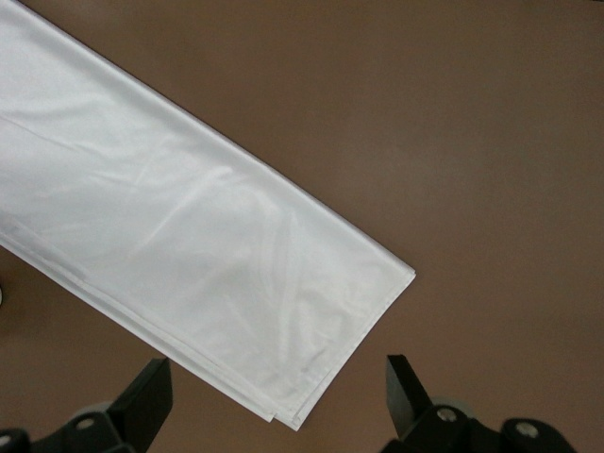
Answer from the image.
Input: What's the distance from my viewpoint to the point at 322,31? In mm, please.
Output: Close to 557 millimeters.
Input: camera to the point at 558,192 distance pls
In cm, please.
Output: Somewhere near 56.2 centimeters.
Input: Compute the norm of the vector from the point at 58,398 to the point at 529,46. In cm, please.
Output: I get 96.4 centimeters.
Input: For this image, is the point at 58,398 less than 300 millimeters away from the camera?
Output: No.
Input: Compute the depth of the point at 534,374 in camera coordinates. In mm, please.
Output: Approximately 591 millimeters.
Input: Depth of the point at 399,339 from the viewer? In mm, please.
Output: It's roughly 596 millimeters from the lens.
